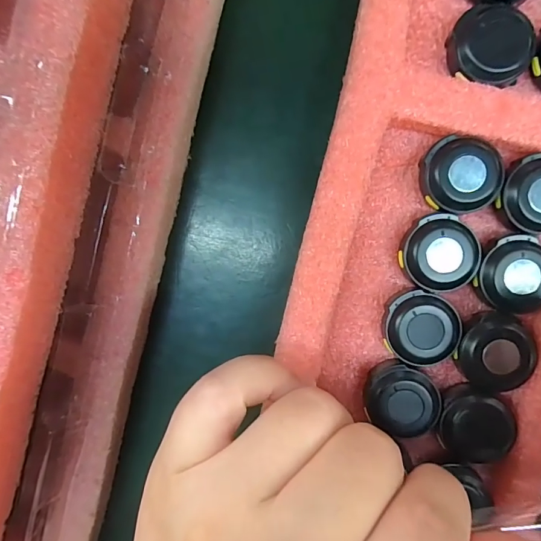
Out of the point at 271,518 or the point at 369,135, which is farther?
the point at 369,135

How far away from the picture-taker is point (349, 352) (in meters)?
0.174

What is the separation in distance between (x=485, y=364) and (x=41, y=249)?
16.5 cm

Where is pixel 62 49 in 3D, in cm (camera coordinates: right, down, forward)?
(-5.7, -6.1, 11.1)

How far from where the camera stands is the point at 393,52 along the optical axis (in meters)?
0.149

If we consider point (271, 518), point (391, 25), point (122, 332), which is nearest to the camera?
point (271, 518)

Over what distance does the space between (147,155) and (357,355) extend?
0.121 meters

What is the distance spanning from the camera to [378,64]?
5.86 inches

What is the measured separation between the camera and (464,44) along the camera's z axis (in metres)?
0.152

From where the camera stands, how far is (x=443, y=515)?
0.098 metres

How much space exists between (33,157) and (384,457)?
0.411 ft

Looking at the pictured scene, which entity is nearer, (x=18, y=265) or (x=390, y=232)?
(x=18, y=265)

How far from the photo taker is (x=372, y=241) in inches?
6.70

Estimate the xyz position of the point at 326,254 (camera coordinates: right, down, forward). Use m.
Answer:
(0.021, -0.006, 0.154)

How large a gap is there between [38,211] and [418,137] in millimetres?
142

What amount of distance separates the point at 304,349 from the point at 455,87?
4.54 inches

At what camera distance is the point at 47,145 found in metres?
0.113

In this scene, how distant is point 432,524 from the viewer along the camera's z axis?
0.095m

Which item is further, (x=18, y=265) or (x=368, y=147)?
(x=368, y=147)

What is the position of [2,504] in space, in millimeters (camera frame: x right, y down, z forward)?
(-93, 81, 139)

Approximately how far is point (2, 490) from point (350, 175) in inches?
6.50

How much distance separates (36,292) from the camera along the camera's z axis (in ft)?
0.406

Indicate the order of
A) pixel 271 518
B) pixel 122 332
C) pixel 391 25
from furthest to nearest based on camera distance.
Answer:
1. pixel 122 332
2. pixel 391 25
3. pixel 271 518
